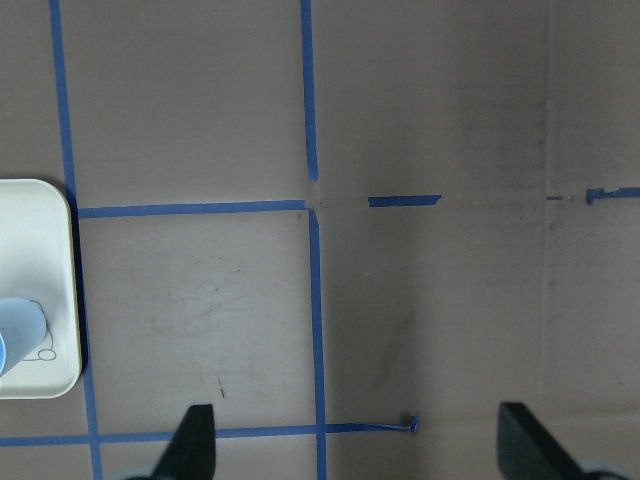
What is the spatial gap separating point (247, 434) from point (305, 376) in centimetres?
8.9

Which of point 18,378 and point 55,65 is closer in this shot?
point 55,65

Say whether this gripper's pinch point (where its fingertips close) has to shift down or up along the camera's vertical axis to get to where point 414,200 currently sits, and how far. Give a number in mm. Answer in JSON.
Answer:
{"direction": "up", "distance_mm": 98}

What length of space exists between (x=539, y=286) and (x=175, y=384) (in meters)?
0.39

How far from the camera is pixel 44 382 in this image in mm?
476

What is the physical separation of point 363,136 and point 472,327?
8.99 inches

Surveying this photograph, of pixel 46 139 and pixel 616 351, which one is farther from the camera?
pixel 616 351

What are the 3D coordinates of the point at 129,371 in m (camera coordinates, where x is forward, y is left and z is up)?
(0.481, 0.203, -0.137)

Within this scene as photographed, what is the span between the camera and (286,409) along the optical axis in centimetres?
49.0

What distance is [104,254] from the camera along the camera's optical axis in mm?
467

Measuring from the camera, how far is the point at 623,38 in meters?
0.46

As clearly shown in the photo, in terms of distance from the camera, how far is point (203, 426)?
5.18 inches

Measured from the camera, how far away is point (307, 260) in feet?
1.55

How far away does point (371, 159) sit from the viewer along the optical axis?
0.46 meters

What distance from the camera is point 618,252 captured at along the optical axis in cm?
48.0

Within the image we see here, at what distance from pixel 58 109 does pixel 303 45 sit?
0.25 meters

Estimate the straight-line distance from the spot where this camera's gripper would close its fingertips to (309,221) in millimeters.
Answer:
318

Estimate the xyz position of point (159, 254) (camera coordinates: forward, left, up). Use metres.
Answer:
(0.468, 0.167, -0.015)

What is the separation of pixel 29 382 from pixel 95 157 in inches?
9.56

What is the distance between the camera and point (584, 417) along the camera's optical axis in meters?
0.50

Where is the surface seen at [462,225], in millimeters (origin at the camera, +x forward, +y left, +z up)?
(473, -141, 14)

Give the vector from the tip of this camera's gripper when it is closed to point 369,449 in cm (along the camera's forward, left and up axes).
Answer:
(33.7, -3.7, -16.7)

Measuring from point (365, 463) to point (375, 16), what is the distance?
46.1cm

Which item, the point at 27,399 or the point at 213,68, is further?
the point at 27,399

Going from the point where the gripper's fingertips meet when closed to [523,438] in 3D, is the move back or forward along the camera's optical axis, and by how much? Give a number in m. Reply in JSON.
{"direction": "back", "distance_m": 0.033}
